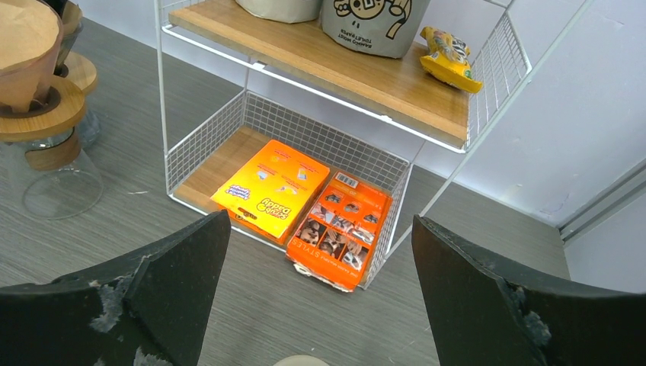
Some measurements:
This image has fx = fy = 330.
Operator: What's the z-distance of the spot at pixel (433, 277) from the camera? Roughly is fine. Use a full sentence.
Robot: In this image, the depth of the spot at pixel (433, 277) is roughly 119 millimetres.
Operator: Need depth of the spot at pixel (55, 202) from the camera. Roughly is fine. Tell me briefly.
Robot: The spot at pixel (55, 202) sits 404 millimetres from the camera.
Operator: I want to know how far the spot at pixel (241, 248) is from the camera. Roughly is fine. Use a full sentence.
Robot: Along the camera's viewing axis, the spot at pixel (241, 248) is 434 millimetres out.
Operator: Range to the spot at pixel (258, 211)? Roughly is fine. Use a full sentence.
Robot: The spot at pixel (258, 211) lies at roughly 414 millimetres from the camera.
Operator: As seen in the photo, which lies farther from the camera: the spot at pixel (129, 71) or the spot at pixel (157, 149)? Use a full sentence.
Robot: Comparing how far the spot at pixel (129, 71) and the spot at pixel (157, 149) are from the camera, the farther is the spot at pixel (129, 71).
